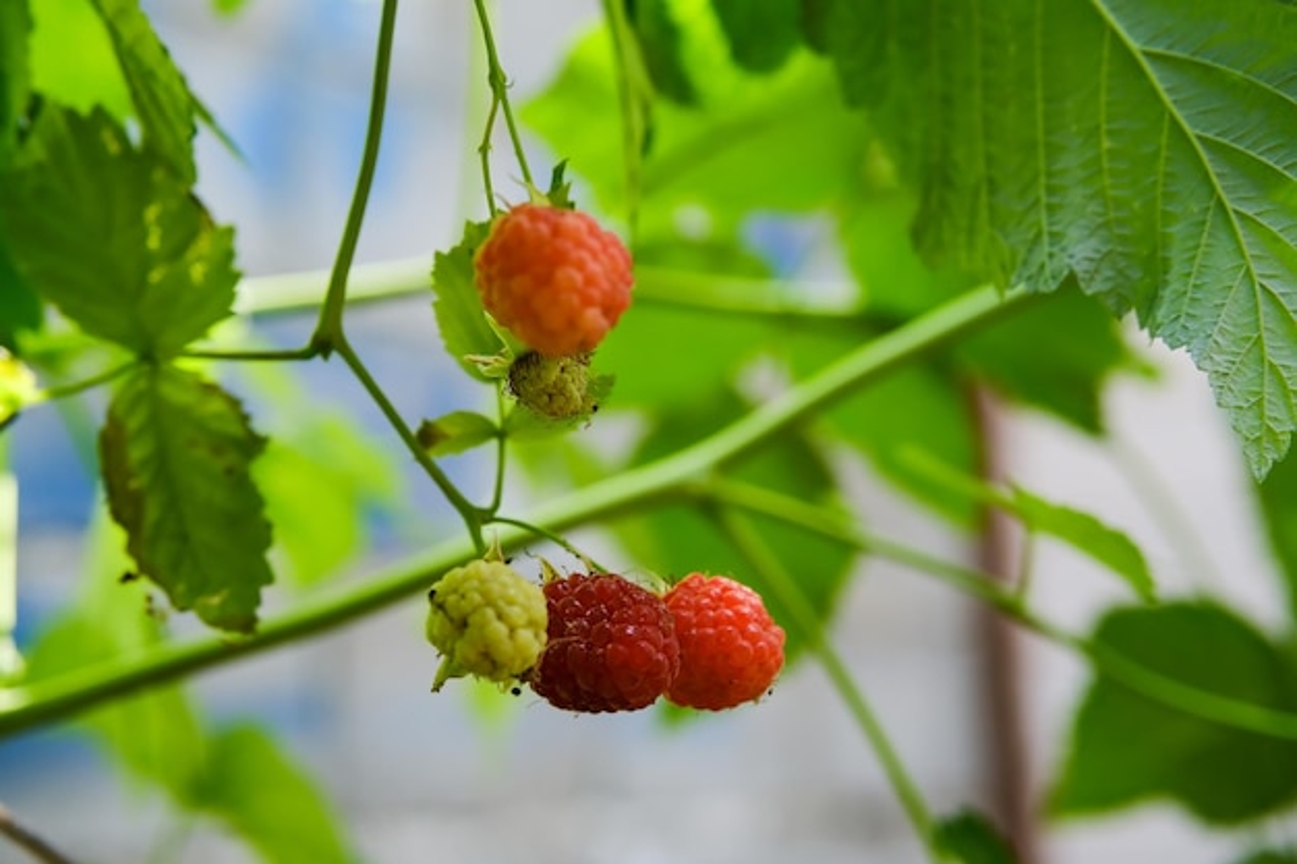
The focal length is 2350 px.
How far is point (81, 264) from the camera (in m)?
0.34
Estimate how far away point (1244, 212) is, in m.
0.31
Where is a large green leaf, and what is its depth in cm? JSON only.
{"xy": [187, 494], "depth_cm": 33.9}
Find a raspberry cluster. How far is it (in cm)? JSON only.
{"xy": [655, 645], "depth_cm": 28.5}
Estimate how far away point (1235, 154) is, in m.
0.32
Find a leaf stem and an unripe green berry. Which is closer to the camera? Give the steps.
Leaf stem: at (413, 444), depth ~ 30.4 cm
Unripe green berry: at (485, 622), depth ~ 26.4 cm
Comparison: 26.4 < 30.4
Answer: unripe green berry
